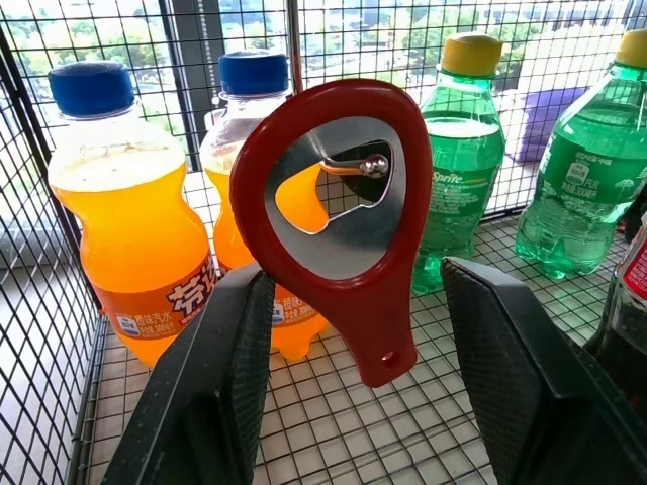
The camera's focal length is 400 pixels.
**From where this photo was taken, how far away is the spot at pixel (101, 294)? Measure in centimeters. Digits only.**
20.5

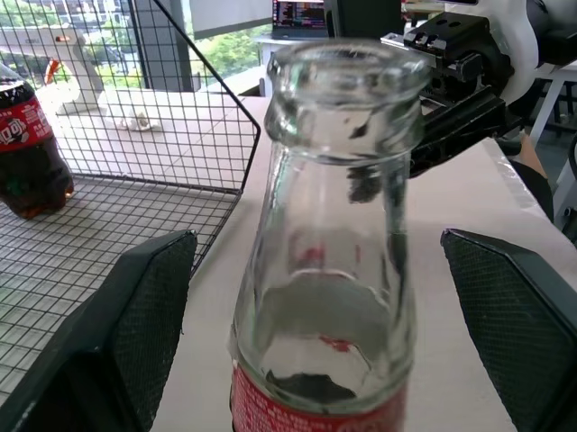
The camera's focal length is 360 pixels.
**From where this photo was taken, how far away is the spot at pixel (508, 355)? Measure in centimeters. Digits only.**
6.9

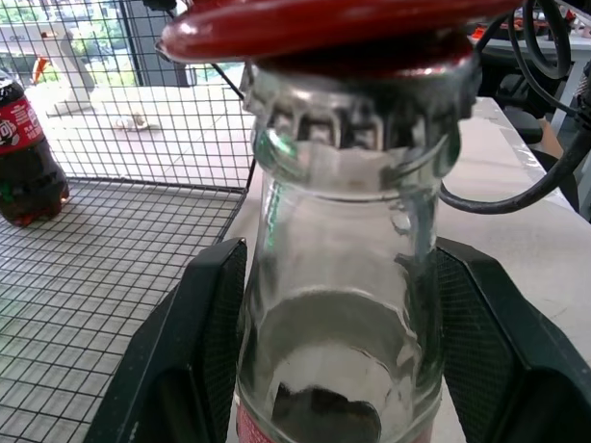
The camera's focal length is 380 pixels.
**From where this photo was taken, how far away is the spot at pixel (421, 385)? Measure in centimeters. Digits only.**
7.7

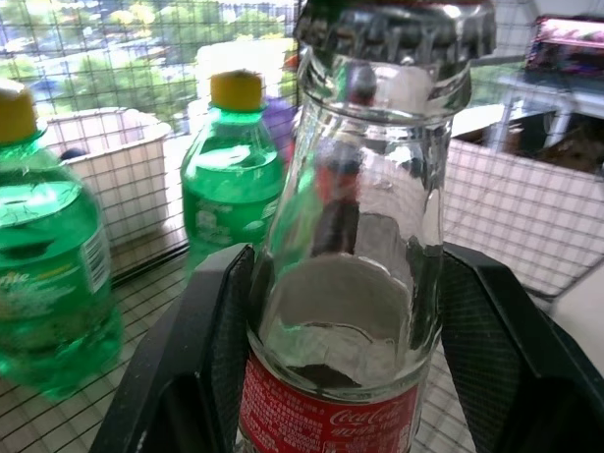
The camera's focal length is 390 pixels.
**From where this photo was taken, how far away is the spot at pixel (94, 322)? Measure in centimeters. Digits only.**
21.3

